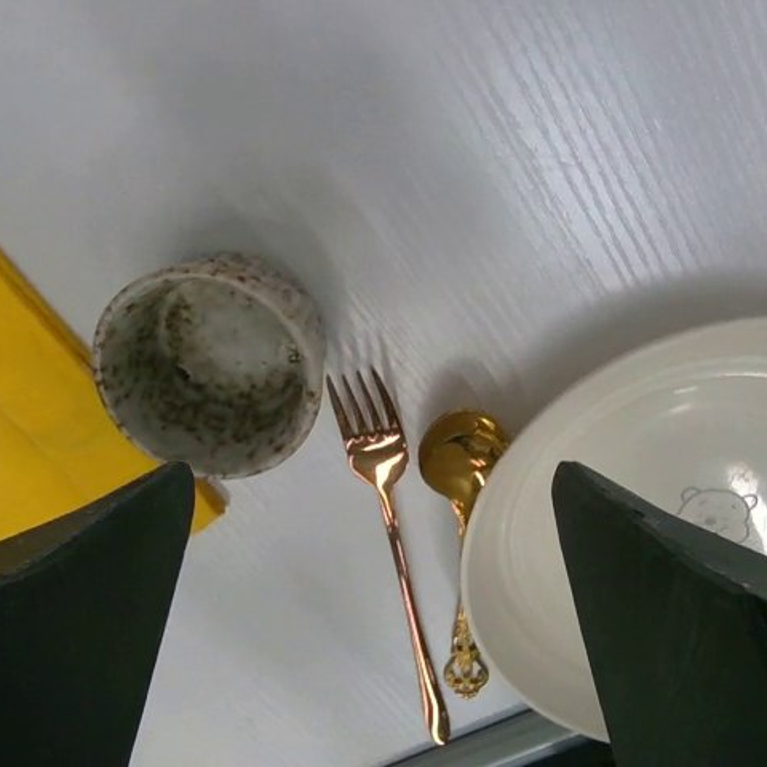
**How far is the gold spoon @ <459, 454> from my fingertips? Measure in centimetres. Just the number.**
8.0

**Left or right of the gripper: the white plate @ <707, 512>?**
right

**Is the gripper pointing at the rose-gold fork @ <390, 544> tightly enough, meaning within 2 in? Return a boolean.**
False

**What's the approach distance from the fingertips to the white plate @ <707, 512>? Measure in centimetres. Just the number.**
4.1

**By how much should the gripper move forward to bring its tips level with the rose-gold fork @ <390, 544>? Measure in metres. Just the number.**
0.036

